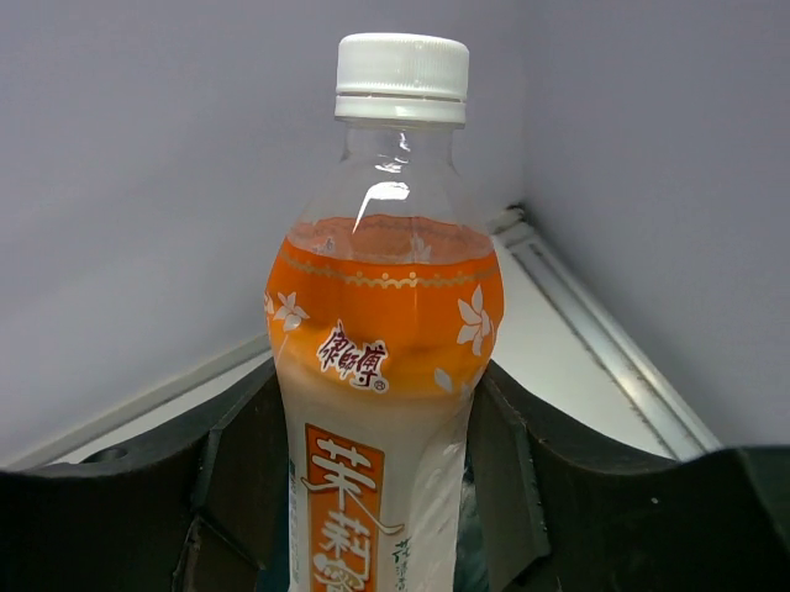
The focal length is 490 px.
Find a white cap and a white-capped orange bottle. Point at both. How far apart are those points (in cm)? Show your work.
White cap: pixel (401, 77), depth ≈ 10.5 cm
White-capped orange bottle: pixel (385, 305), depth ≈ 10.5 cm
Gap across the image ≈ 4.9 cm
Depth gap = 10.5 - 10.5 = 0.0 cm
Straight-line distance = √(gap across the image² + depth gap²) = √(4.9² + 0.0²) = 4.9 cm
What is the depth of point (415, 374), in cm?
10.7
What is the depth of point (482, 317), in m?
0.114
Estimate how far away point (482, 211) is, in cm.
71.2
